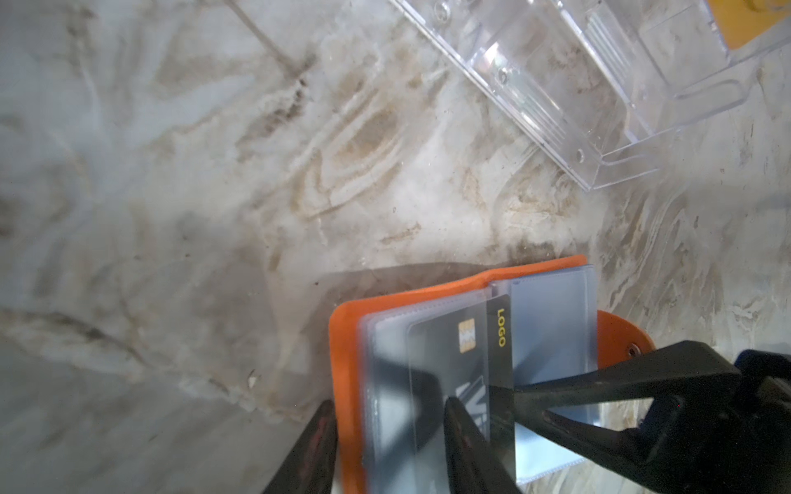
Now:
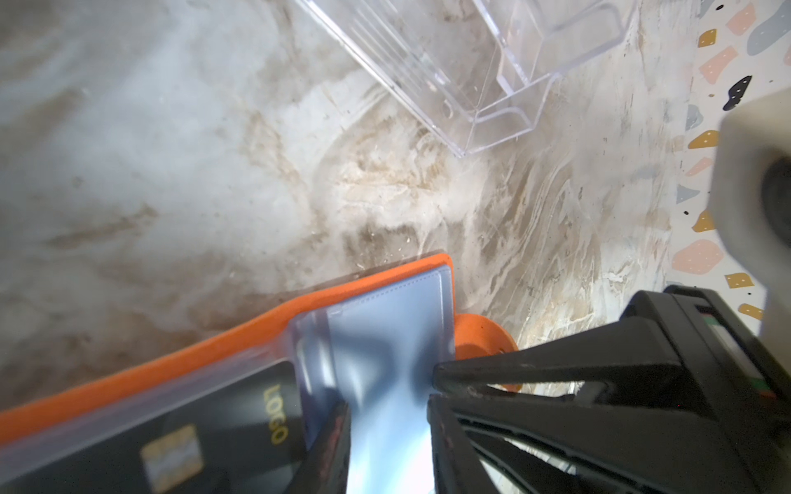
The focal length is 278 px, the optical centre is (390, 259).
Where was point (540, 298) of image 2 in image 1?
[656, 319]
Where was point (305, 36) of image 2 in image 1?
[495, 119]
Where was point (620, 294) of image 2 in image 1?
[750, 332]
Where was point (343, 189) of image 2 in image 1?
[509, 215]
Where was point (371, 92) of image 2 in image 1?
[528, 149]
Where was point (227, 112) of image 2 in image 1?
[455, 168]
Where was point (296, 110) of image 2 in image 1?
[487, 165]
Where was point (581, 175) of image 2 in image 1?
[696, 204]
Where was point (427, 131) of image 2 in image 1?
[563, 173]
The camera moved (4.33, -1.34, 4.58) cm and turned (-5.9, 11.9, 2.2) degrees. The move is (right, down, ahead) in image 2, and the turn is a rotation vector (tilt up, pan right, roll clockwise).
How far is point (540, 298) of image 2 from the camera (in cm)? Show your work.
Match in image 1: (656, 319)
Lens distortion: small
Corrected for the turn = (656, 319) rotated by (5.9, -11.9, -2.2) degrees = (561, 275)
Shift in y = 275 - 298 = -23 px
Pixels from centre = 275 - 259 = 16 px
Depth = (focal length · move down - pixels from centre · move ahead) / shift = (278 · (-1.34) - 16 · 4.58) / (-23) = (-372.52 - 73.28) / (-23) = -445.8 / (-23) = 19.4 cm
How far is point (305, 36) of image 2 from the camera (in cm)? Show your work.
Match in image 1: (495, 119)
Lens distortion: small, but non-square pixels can throw off triangulation
Depth by eye ≈ 8.1 cm
